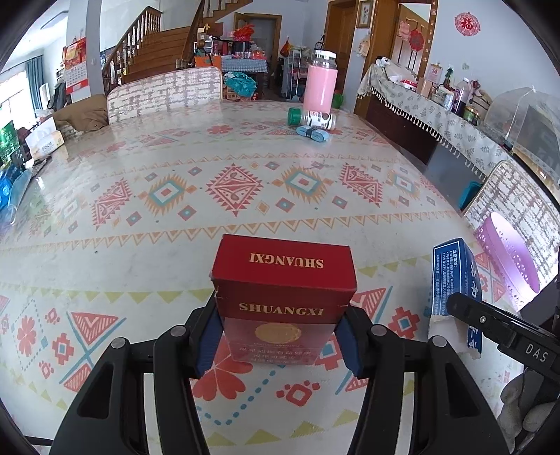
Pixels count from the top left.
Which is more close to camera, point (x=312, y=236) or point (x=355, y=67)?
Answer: point (x=312, y=236)
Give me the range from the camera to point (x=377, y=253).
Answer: around 21.3 cm
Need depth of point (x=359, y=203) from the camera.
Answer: around 26.7 cm
